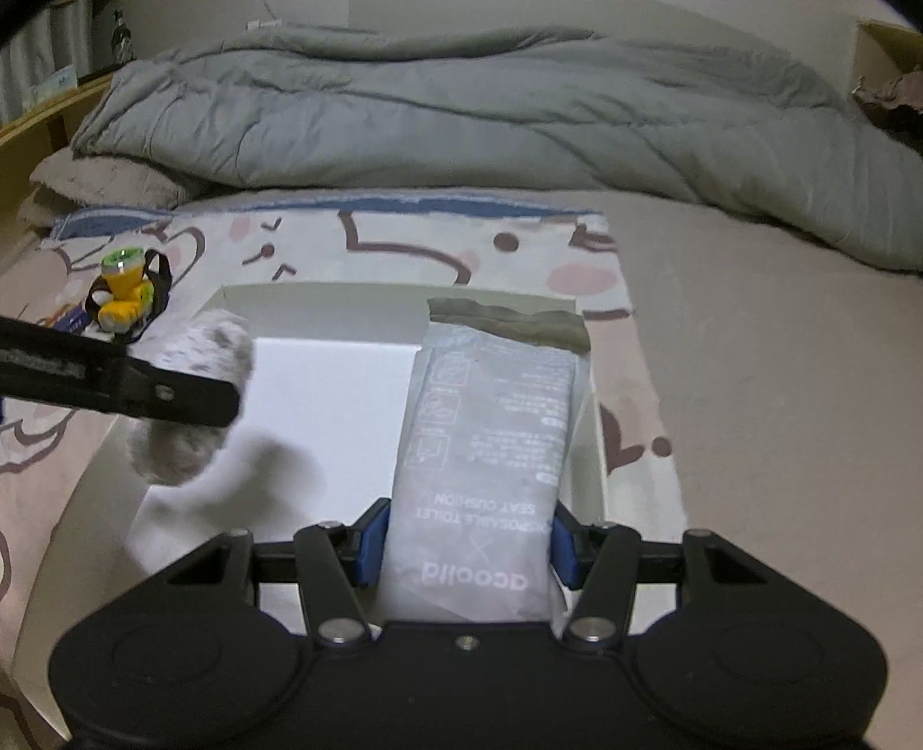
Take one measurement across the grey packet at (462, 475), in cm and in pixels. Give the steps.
Real size ≈ 4.8 cm
Opposite edges: (397, 469), (558, 485)
Size in the image = sqrt((558 - 397)^2 + (485 - 469)^2) = 162 px
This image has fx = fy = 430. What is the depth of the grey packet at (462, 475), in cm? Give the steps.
Distance = focal length * real size / size in the image = 430 * 4.8 / 162 = 12.7 cm
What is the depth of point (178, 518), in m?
0.21
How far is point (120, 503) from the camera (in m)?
0.19
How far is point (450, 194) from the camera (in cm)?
51.2
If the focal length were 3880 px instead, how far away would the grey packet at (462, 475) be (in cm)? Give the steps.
Distance = focal length * real size / size in the image = 3880 * 4.8 / 162 = 115.0 cm
